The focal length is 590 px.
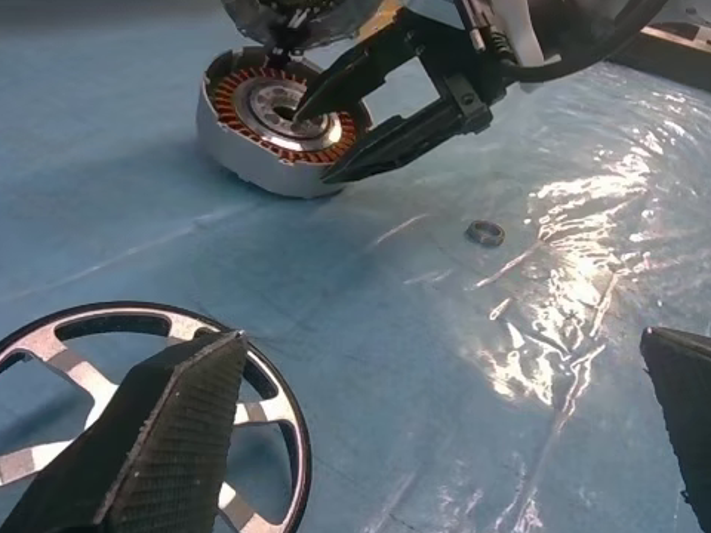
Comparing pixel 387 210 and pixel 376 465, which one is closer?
pixel 376 465

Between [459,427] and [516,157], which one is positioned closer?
[459,427]

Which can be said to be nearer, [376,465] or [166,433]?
[166,433]

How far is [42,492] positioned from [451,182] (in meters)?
0.319

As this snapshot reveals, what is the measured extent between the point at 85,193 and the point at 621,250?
28.4cm

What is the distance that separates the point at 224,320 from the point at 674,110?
61.7 centimetres

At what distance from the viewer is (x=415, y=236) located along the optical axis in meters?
0.294

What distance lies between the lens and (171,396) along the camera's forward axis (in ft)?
0.241

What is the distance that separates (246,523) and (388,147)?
0.614 feet

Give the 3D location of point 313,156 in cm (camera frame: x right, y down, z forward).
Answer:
(-2.0, -5.5, 29.3)

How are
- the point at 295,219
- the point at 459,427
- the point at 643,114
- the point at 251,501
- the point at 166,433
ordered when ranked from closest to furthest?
the point at 166,433
the point at 251,501
the point at 459,427
the point at 295,219
the point at 643,114

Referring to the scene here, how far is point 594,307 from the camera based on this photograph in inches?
10.70

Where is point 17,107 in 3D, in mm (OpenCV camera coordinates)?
(-193, -91, 340)

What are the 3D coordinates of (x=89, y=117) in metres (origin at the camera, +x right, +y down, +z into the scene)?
(-0.154, -0.086, 0.344)

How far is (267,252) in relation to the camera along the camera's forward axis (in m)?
0.259

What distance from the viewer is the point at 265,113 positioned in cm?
29.5

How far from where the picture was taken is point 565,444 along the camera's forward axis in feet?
0.628

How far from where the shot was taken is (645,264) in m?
0.318

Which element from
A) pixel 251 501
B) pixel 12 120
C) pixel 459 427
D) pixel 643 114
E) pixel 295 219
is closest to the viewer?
pixel 251 501

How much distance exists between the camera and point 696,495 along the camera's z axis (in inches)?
3.20

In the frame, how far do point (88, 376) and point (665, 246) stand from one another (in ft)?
1.063

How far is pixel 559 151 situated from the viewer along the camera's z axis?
0.441m

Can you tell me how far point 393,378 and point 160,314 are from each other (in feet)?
0.271
